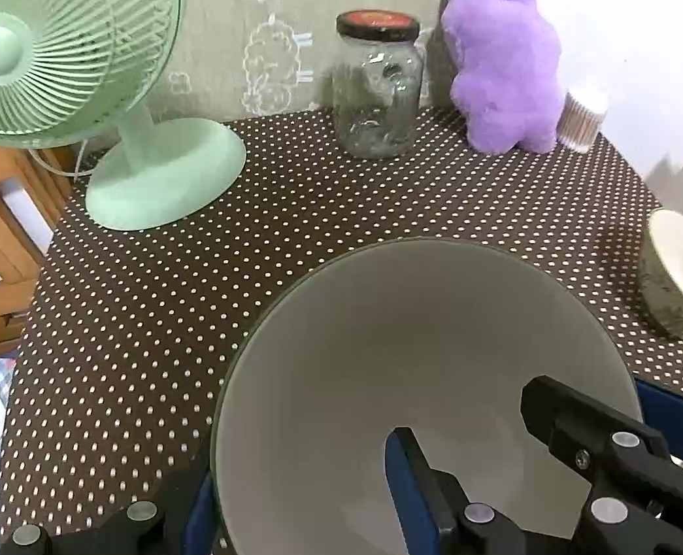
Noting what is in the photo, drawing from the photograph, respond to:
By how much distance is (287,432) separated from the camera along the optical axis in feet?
0.329

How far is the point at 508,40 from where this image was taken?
329mm

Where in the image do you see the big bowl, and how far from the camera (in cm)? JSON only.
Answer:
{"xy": [409, 397], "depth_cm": 12.9}

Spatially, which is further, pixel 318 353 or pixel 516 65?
pixel 516 65

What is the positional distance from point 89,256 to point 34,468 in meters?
0.190

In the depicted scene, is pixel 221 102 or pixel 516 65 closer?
pixel 516 65

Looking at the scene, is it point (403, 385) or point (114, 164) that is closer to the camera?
point (403, 385)

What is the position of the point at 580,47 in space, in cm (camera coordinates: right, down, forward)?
(33.1, -32.6, 41.6)

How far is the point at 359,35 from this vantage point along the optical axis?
0.941 feet

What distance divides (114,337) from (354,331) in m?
0.220

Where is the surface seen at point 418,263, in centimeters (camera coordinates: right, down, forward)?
(2.4, -0.5, 12.5)

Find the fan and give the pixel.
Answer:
[43,18]

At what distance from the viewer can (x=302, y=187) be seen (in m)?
0.360

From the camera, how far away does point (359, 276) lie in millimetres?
120

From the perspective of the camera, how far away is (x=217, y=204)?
0.346 metres

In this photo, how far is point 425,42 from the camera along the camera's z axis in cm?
41.2

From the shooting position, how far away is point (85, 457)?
0.203 meters

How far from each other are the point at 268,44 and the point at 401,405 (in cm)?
40.6

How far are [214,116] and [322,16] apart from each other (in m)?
0.174
